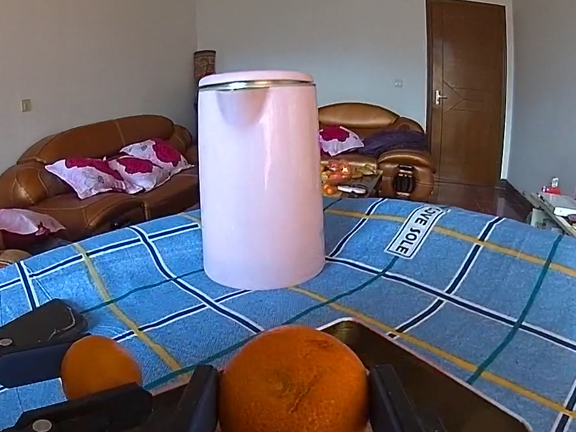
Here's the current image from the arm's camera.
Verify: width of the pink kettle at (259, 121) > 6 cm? yes
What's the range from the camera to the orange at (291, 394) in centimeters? roughly 10.4 cm
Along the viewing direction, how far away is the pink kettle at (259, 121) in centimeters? roughly 34.7 cm
